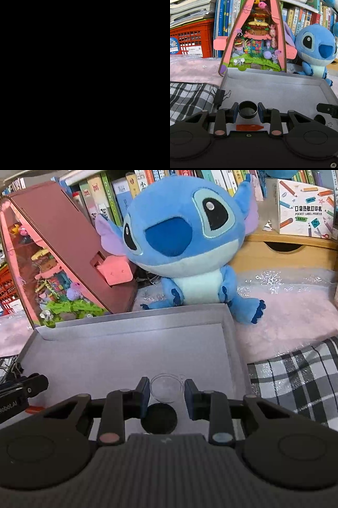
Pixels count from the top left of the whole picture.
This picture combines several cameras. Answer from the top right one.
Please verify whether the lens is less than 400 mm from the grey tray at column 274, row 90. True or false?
True.
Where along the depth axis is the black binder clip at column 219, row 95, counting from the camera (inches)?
Seen from the camera, the black binder clip at column 219, row 95 lies at a depth of 6.1 in.
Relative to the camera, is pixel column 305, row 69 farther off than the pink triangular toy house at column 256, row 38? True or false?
True.
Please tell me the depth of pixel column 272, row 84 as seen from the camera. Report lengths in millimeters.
The distance between the lens and pixel column 272, row 84 is 234 mm.
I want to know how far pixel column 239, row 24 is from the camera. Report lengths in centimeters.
Looking through the camera, pixel column 239, row 24 is about 16.1 cm away.
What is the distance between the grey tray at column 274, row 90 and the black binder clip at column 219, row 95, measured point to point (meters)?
The direct distance between the grey tray at column 274, row 90 and the black binder clip at column 219, row 95 works out to 0.125 m.
